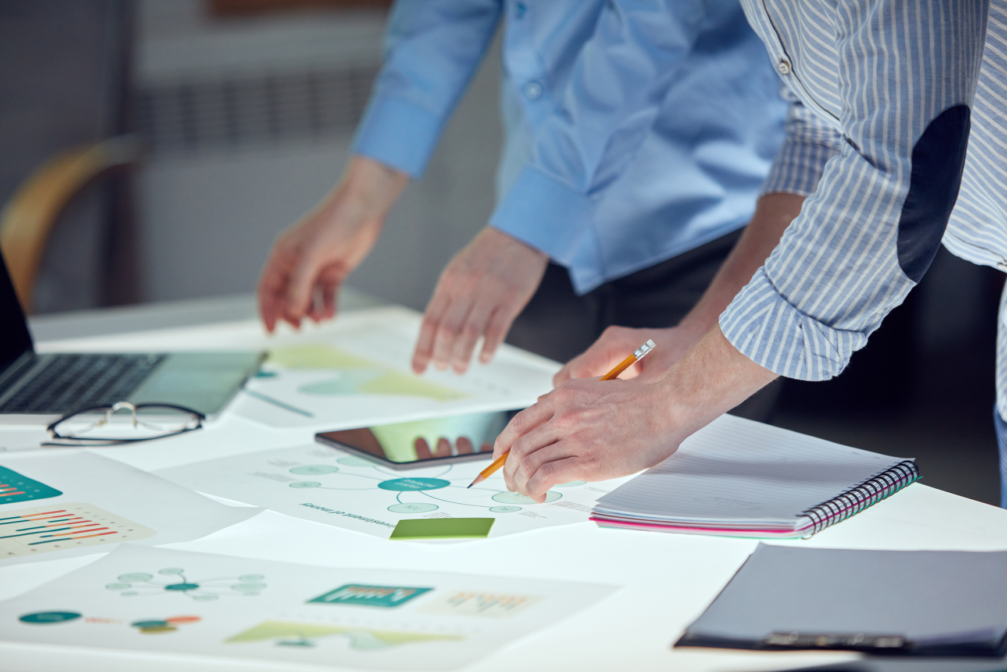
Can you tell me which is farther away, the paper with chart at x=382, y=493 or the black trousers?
black trousers
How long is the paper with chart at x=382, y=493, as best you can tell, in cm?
30.6
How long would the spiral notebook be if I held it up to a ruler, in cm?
20.1
